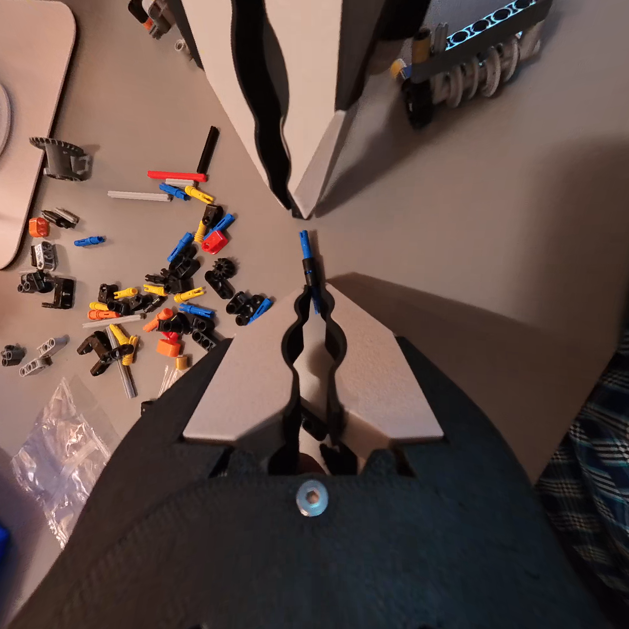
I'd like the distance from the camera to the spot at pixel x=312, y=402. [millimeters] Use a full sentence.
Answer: The spot at pixel x=312, y=402 lies at roughly 155 millimeters from the camera.
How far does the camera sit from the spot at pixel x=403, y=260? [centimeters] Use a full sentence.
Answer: From the lens, the spot at pixel x=403, y=260 is about 14.2 centimeters away.
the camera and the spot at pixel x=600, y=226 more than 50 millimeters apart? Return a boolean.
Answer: true
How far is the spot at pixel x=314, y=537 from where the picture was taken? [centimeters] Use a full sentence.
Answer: The spot at pixel x=314, y=537 sits 4.4 centimeters from the camera.
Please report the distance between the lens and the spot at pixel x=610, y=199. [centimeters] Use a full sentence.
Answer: Relative to the camera, the spot at pixel x=610, y=199 sits at a depth of 11.9 centimeters.
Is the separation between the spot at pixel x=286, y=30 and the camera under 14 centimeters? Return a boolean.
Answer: true
